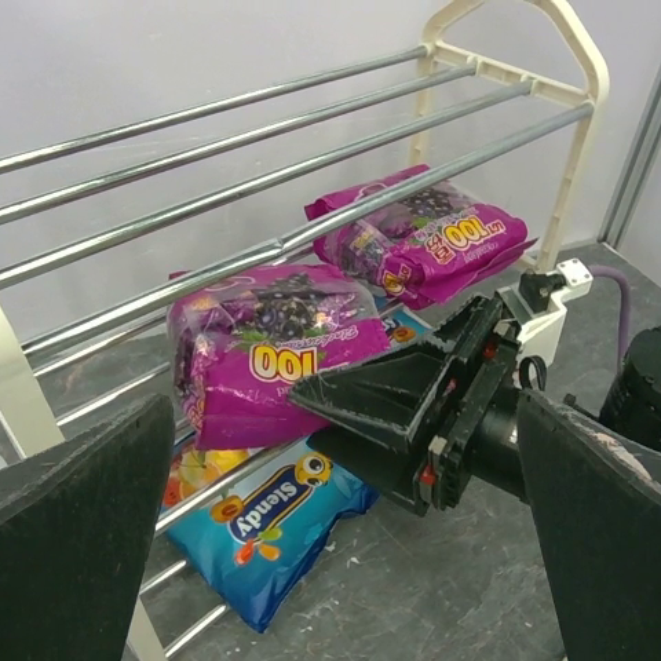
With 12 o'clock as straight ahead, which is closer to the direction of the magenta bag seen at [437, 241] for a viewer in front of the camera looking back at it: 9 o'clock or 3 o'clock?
9 o'clock
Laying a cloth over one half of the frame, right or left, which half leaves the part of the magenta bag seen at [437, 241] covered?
right
